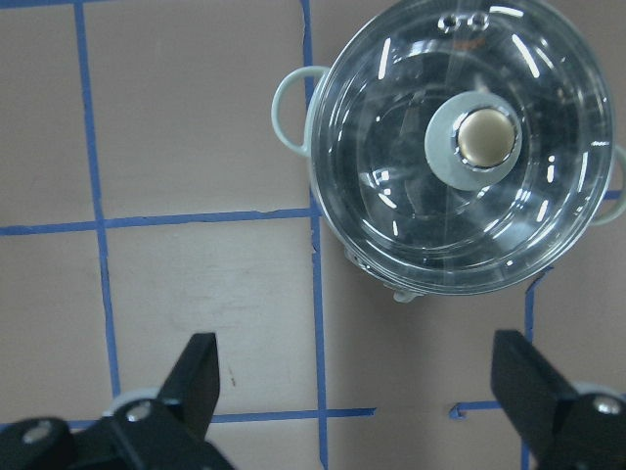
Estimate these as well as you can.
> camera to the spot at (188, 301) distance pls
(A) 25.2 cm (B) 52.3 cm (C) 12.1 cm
(B) 52.3 cm
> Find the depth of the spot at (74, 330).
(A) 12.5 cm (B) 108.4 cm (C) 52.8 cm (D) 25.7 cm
(C) 52.8 cm
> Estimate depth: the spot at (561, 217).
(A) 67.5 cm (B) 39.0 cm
(B) 39.0 cm
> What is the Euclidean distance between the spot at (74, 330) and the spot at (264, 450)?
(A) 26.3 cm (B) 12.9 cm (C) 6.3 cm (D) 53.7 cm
(A) 26.3 cm
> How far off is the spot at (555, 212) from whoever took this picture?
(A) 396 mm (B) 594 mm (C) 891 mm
(A) 396 mm
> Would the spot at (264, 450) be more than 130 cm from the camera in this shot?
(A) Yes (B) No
(B) No
